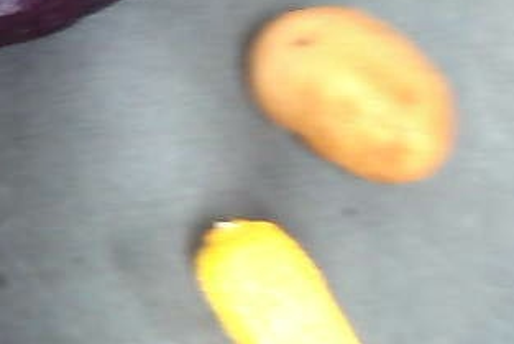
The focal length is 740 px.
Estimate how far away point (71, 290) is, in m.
0.288
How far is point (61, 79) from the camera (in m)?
0.309
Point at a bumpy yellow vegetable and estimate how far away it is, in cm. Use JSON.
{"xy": [273, 302], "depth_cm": 27.7}
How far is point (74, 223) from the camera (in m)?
0.295
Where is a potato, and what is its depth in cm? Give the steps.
Location: (339, 76)
Edges: (267, 26), (447, 156)
Apparent size = √((447 − 267)² + (156 − 26)²) = 222 px
Physical size ≈ 9.4 cm
Distance from the camera = focal length × physical size ÷ apparent size = 740 × 9.4 ÷ 222 = 31.3 cm
